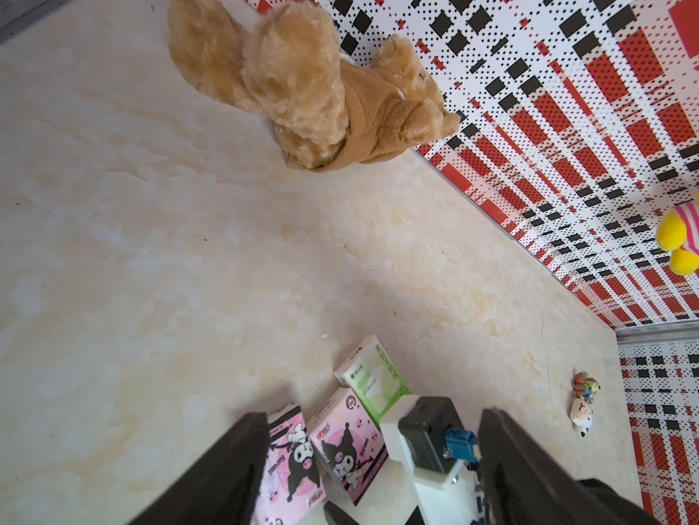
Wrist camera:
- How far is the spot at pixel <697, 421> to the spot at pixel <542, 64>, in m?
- 0.826 m
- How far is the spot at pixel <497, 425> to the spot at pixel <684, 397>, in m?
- 0.969 m
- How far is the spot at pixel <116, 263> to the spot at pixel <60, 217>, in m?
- 0.046 m
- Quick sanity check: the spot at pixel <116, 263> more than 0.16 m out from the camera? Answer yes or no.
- Yes
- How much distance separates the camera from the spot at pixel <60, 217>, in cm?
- 23.3 cm
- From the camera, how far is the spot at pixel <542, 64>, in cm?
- 36.3 cm
